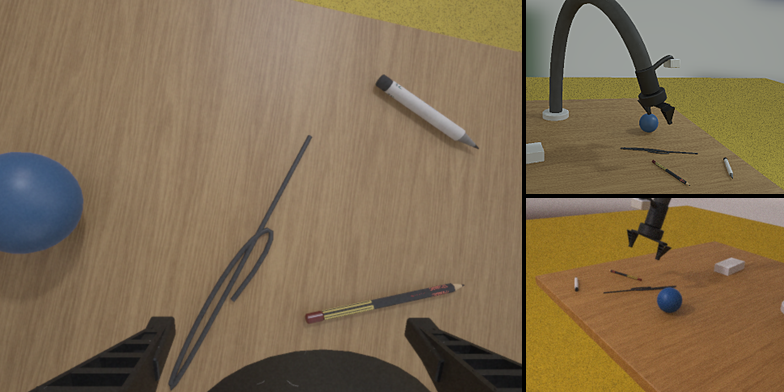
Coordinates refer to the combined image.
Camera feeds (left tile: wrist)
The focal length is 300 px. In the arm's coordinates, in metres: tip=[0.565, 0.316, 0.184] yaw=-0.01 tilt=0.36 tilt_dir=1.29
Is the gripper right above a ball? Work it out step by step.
Ball: pixel (19, 203)
Spot straight below the gripper: (260, 279)
Gap right in the picture ~ -0.143 m
Gap up in the picture ~ 0.055 m
Picture right, in the arm's axes = (cos(yaw), sin(yaw)) = (cos(-0.01), sin(-0.01)) = (1.000, -0.010)
Picture up, in the arm's axes = (-sin(yaw), cos(yaw)) = (0.010, 1.000)
Move = gap right * picture right + gap up * picture up = -0.143 * (1.000, -0.010) + 0.055 * (0.010, 1.000) = (-0.142, 0.056) m
Target = tip + move = (0.565, 0.316) + (-0.142, 0.056) = (0.423, 0.372) m
Distance to move = sqrt((-0.142)**2 + 0.056**2) = 0.153 m
Lined up (within 0.02 m)? 0.153 >= 0.02, so no
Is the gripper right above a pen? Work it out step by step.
Pen: pixel (423, 110)
Spot straight below the gripper: (260, 279)
Gap right in the picture ~ 0.137 m
Gap up in the picture ~ 0.139 m
Picture right, in the arm's axes = (cos(yaw), sin(yaw)) = (cos(-0.01), sin(-0.01)) = (1.000, -0.010)
Picture up, in the arm's axes = (-sin(yaw), cos(yaw)) = (0.010, 1.000)
Move = gap right * picture right + gap up * picture up = 0.137 * (1.000, -0.010) + 0.139 * (0.010, 1.000) = (0.138, 0.138) m
Target = tip + move = (0.565, 0.316) + (0.138, 0.138) = (0.703, 0.454) m
Distance to move = sqrt(0.138**2 + 0.138**2) = 0.195 m
Lined up (within 0.02 m)? 0.195 >= 0.02, so no
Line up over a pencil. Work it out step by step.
Pencil: pixel (380, 302)
Spot straight below the gripper: (260, 279)
Gap right in the picture ~ 0.096 m
Gap up in the picture ~ -0.019 m
Picture right, in the arm's axes = (cos(yaw), sin(yaw)) = (cos(-0.01), sin(-0.01)) = (1.000, -0.010)
Picture up, in the arm's axes = (-sin(yaw), cos(yaw)) = (0.010, 1.000)
Move = gap right * picture right + gap up * picture up = 0.096 * (1.000, -0.010) + (-0.019) * (0.010, 1.000) = (0.096, -0.020) m
Target = tip + move = (0.565, 0.316) + (0.096, -0.020) = (0.661, 0.296) m
Distance to move = sqrt(0.096**2 + (-0.020)**2) = 0.098 m
Lined up already (within 0.02 m)? 0.098 >= 0.02, so no
